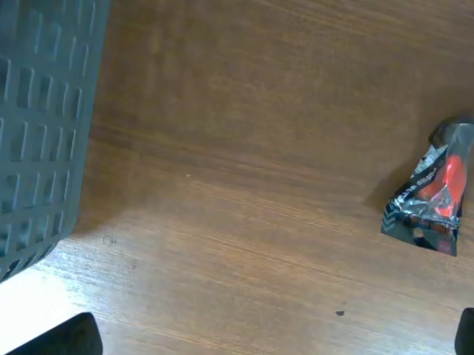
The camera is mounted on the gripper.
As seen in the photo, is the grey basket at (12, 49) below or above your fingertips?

above

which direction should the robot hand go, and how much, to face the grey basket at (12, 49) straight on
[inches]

left by 6.6 in, up by 2.3 in

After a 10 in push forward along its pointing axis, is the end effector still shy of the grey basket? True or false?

false

